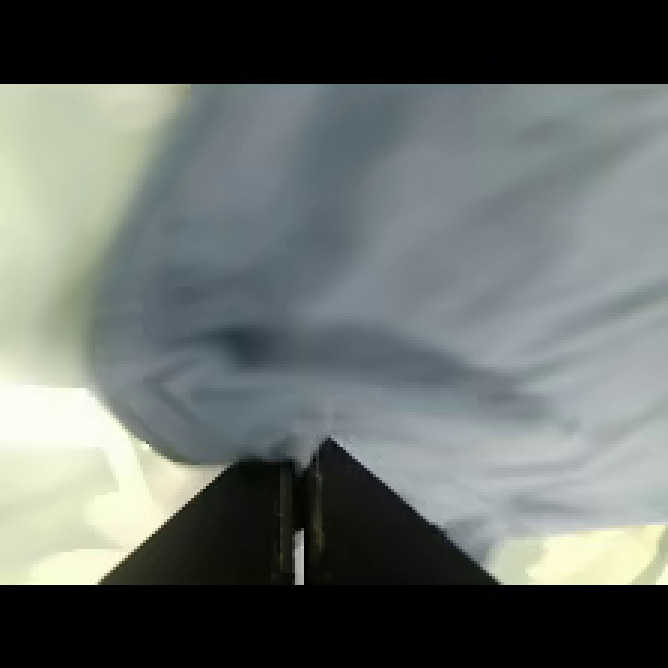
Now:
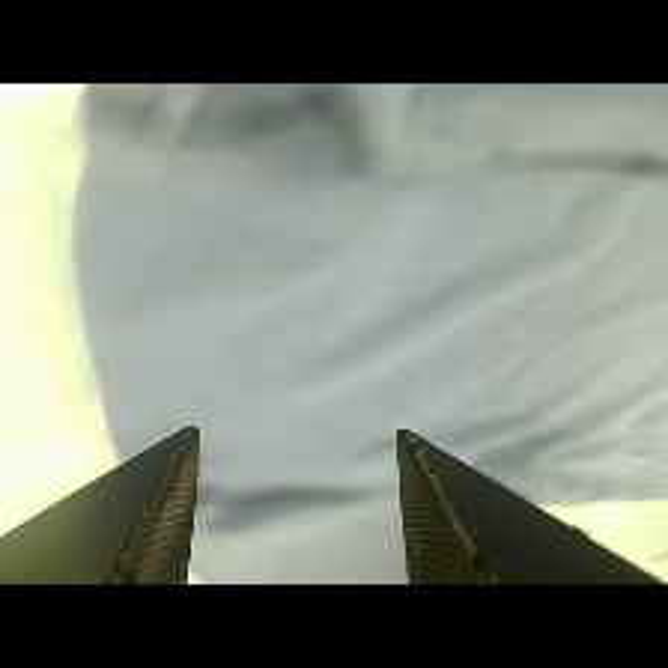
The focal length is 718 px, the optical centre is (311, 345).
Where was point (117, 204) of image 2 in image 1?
out of view
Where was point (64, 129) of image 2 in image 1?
out of view
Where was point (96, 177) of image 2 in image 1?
out of view
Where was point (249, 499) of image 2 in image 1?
out of view
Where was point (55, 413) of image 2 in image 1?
out of view
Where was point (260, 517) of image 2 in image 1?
out of view
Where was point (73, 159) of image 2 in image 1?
out of view
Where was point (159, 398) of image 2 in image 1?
out of view
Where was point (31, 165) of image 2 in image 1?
out of view
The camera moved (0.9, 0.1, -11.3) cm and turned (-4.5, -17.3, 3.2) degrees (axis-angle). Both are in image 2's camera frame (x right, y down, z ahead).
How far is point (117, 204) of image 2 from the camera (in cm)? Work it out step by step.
Same point in image 1: out of view, so can't triangulate
Depth ≈ 21.6 cm
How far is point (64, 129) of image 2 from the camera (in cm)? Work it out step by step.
Same point in image 1: out of view, so can't triangulate
Depth ≈ 19.7 cm
